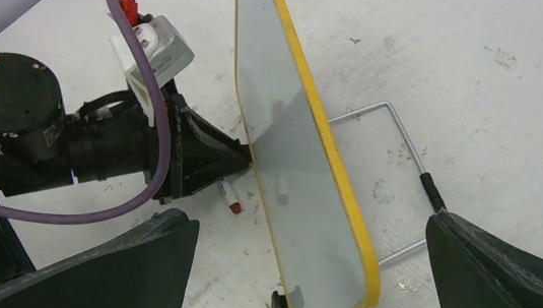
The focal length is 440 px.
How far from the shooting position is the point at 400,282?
1.198 feet

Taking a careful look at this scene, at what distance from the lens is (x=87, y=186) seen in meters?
0.519

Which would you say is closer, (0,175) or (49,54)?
(0,175)

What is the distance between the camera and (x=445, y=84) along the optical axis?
1.428 ft

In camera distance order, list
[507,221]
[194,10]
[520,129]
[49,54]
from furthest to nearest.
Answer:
[49,54] → [194,10] → [520,129] → [507,221]

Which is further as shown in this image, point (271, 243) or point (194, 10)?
point (194, 10)

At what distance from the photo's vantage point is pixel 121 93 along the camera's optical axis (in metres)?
0.371

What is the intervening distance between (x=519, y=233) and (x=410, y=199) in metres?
0.096

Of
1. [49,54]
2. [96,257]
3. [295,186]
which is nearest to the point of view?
[96,257]

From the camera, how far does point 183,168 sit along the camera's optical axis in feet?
1.326

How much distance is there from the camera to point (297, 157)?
260 millimetres

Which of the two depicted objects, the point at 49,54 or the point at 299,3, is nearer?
the point at 299,3

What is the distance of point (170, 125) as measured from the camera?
1.190 ft

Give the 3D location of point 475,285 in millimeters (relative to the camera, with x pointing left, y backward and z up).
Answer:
(-49, -100, -31)

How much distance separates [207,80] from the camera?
533 millimetres

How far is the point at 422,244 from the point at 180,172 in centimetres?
22.2

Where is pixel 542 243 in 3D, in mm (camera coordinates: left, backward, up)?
(-226, -342, -74)

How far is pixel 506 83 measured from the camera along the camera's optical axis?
41.4cm

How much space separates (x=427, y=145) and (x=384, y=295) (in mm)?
147

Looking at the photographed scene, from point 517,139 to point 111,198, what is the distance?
42.2cm

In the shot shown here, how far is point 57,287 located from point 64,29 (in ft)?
2.159

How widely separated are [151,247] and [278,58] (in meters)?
0.183

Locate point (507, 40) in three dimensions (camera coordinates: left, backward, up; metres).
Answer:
(-0.245, -0.434, 0.118)
